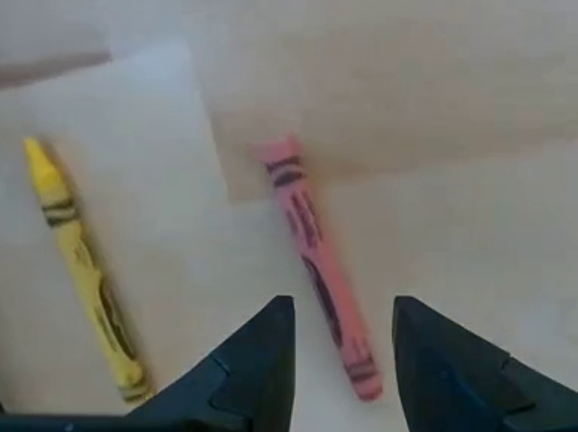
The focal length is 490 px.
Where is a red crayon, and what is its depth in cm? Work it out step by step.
Pixel: (317, 263)
Opposite edges: (276, 143), (371, 399)
Apparent span = √((371 - 276)² + (399 - 143)²) = 273 px
Real span ≈ 8.3 cm
Depth = focal length · real span / apparent span = 490 · 8.3 / 273 = 14.9 cm
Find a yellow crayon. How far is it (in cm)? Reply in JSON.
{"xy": [86, 269], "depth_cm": 15.3}
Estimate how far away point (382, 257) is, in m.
0.138
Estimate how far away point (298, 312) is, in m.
0.149
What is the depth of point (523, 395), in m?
0.063
